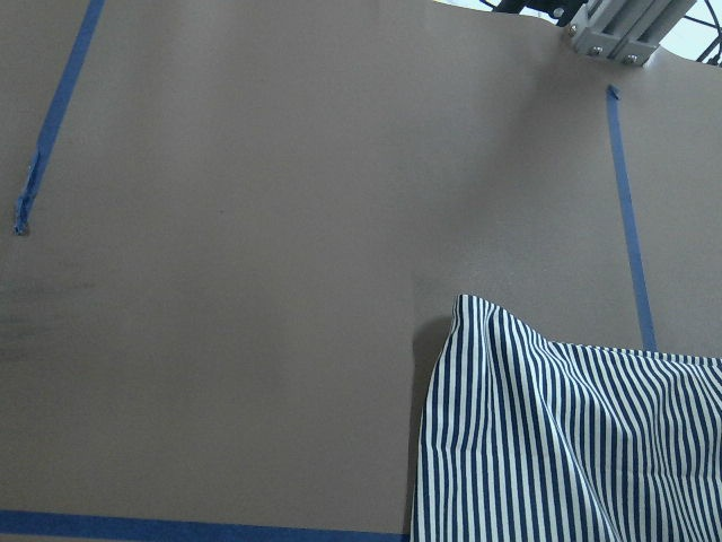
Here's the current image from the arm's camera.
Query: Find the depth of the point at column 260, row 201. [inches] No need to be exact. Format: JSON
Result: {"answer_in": 13}
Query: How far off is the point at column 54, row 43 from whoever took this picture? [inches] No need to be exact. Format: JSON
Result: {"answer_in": 14}
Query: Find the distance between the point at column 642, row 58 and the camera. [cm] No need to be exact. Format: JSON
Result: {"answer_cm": 44}
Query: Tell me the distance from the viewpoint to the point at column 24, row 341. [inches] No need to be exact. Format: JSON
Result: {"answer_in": 11}
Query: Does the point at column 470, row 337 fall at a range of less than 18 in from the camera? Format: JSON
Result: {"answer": true}
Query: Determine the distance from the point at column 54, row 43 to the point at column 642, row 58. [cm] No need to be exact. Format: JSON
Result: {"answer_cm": 45}
